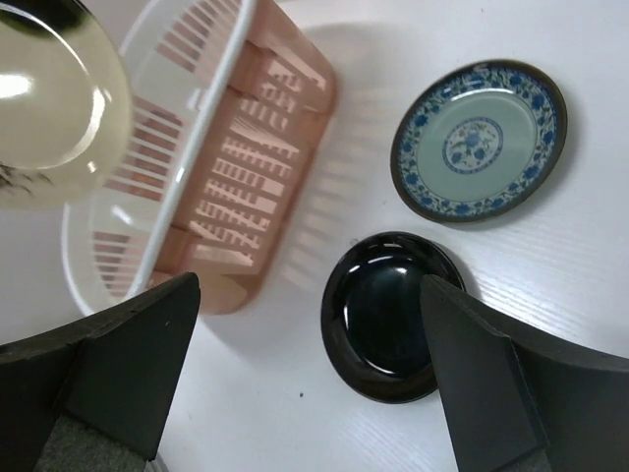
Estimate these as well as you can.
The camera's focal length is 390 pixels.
Comparing the spot at pixel (200, 318) and the spot at pixel (597, 124), the smaller distance from the camera belongs to the spot at pixel (597, 124).
In camera coordinates, the spot at pixel (254, 346) has a depth of 47.0 cm.
The distance of the spot at pixel (597, 124) from the spot at pixel (254, 346) is about 40.8 cm.
